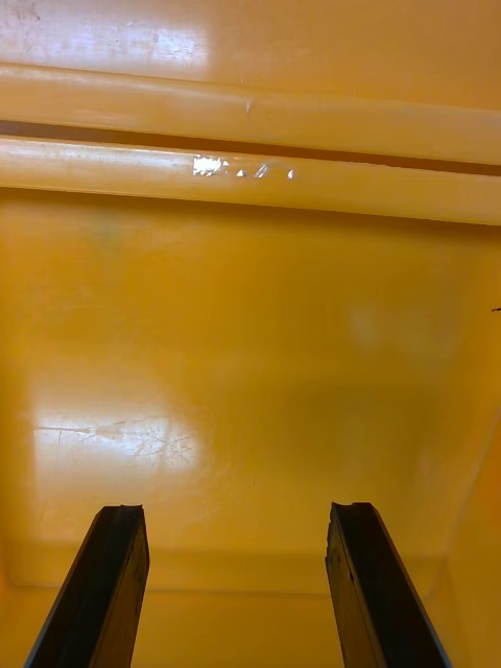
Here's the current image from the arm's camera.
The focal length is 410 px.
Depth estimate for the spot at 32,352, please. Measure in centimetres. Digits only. 21.6
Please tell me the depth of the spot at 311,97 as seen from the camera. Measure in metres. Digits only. 0.122
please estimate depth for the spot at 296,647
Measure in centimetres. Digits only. 26.4
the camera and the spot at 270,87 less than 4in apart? no
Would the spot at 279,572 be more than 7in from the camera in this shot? yes
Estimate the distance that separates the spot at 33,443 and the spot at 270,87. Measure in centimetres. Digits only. 22.5
